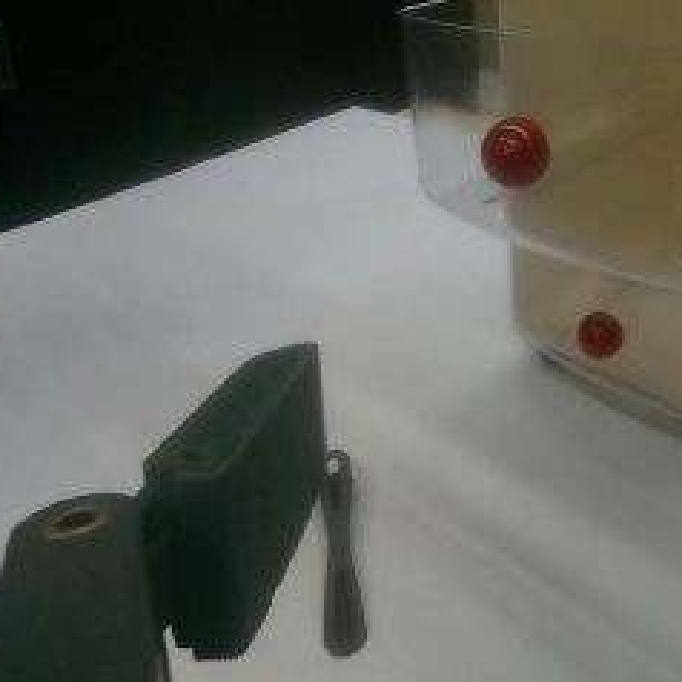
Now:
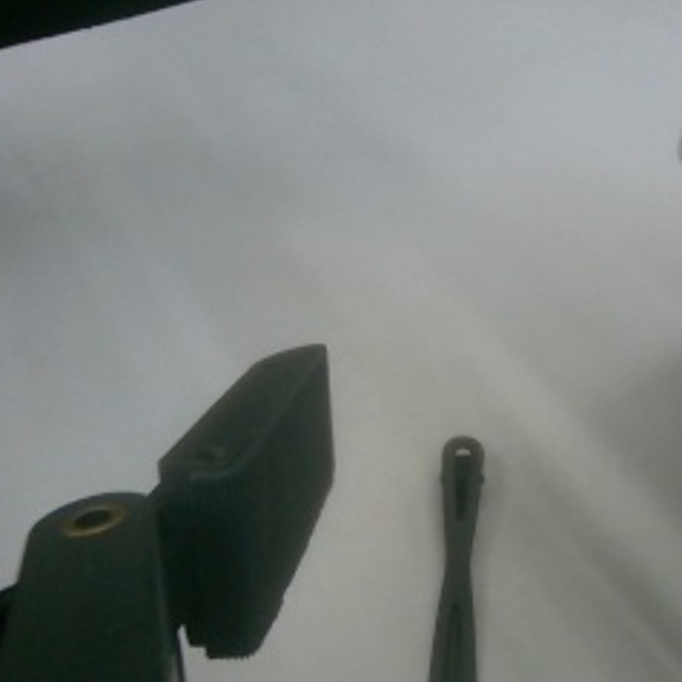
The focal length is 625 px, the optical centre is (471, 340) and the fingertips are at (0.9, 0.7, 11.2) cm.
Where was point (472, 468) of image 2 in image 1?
[342, 473]
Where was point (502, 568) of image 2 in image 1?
[378, 540]
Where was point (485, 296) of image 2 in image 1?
[344, 362]
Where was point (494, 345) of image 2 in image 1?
[354, 392]
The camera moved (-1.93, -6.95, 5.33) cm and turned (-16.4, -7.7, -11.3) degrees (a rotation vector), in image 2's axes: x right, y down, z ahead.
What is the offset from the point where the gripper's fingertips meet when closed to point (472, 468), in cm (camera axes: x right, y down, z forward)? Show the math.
In image 1: (342, 473)
Lens distortion: small
Without the rotation = (342, 473) rotated by (16.4, 7.7, 11.3) degrees = (424, 273)
Shift in y = 273 − 468 = -195 px
Pixels from centre = 273 − 340 = -67 px
Depth = (focal length × move down − pixels from centre × move ahead) ÷ shift = (625 × (-6.95) − (-67) × 5.33) ÷ (-195) = (-4343.75 − (-357.11)) ÷ (-195) = -3986.64 ÷ (-195) = 20.4 cm
Right of the camera = (x − centre x) × depth ÷ focal length = (472 − 471) × 20.4 ÷ 625 = 0.0 cm
Down from the camera = (y − centre y) × depth ÷ focal length = (468 − 340) × 20.4 ÷ 625 = 4.2 cm
From the fingertips = (right, down, depth) − fingertips = (0.0, 4.2, 20.4) − (0.9, 0.7, 11.2) = (-0.9, 3.5, 9.2) cm
If I closed now, would that point be between the fingertips? no
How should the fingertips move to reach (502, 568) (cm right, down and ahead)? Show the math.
In image 1: (378, 540)
Lens distortion: small
Without the rotation = (378, 540) rotated by (16.4, 7.7, 11.3) degrees = (447, 342)
Shift in y = 342 − 568 = -226 px
Pixels from centre = 342 − 340 = 2 px
Depth = (focal length × move down − pixels from centre × move ahead) ÷ shift = (625 × (-6.95) − 2 × 5.33) ÷ (-226) = (-4343.75 − 10.66) ÷ (-226) = -4354.41 ÷ (-226) = 19.3 cm
Right of the camera = (x − centre x) × depth ÷ focal length = (502 − 471) × 19.3 ÷ 625 = 1.0 cm
Down from the camera = (y − centre y) × depth ÷ focal length = (568 − 340) × 19.3 ÷ 625 = 7.0 cm
From the fingertips = (right, down, depth) − fingertips = (1.0, 7.0, 19.3) − (0.9, 0.7, 11.2) = (0.1, 6.3, 8.1) cm
If I closed now, would that point be between the fingertips? no
